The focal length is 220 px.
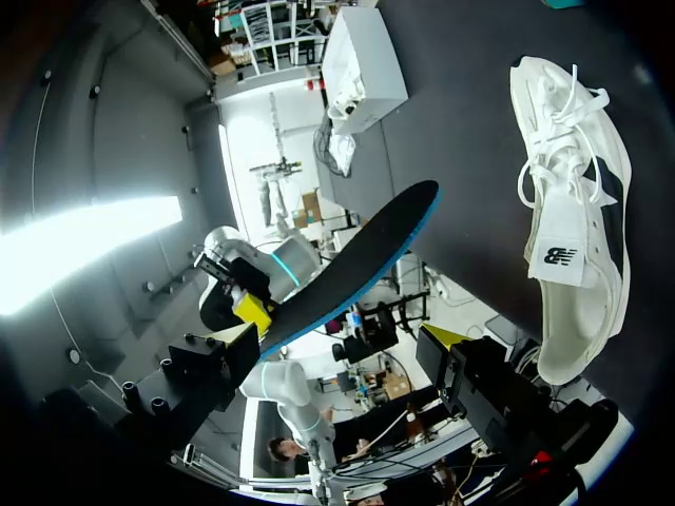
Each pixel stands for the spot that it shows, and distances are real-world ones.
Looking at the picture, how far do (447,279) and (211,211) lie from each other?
4.589m

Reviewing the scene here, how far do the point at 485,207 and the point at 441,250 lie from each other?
0.178 metres

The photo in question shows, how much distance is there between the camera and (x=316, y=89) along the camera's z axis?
13.368 feet

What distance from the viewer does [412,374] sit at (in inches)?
119.62

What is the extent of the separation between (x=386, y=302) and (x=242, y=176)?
3.840 metres

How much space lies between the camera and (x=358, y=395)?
3882mm

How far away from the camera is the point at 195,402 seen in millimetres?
46

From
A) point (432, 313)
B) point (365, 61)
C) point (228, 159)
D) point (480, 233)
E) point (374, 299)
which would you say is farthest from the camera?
point (228, 159)

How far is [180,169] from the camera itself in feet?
11.009

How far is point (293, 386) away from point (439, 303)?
1.792 m

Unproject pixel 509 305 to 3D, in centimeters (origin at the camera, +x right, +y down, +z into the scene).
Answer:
(26.2, 8.7, 26.1)

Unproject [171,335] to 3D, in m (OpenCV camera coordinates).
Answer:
(-1.958, 1.018, 1.920)

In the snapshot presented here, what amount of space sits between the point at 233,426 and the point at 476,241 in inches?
187.84

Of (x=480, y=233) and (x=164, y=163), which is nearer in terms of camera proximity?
(x=480, y=233)

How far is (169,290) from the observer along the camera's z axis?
2348mm

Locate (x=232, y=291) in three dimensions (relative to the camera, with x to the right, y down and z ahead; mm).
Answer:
(-129, 52, 246)

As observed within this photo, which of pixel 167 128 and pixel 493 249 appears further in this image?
pixel 167 128

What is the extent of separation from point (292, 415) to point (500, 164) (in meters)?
0.793

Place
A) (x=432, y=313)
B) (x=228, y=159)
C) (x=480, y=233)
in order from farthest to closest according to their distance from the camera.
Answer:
(x=228, y=159), (x=432, y=313), (x=480, y=233)

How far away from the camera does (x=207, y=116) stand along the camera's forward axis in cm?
365.6

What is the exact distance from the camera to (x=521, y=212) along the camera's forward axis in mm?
214

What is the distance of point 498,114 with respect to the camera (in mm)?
195
